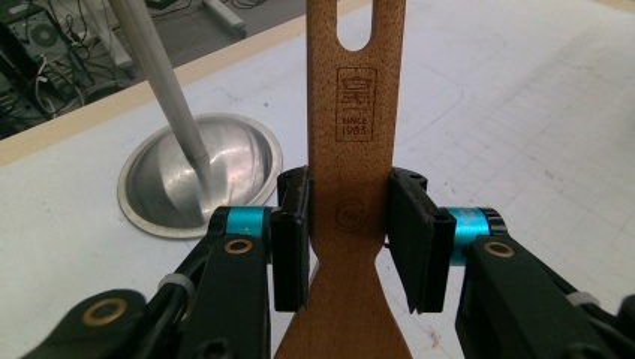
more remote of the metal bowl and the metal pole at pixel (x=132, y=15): The metal bowl
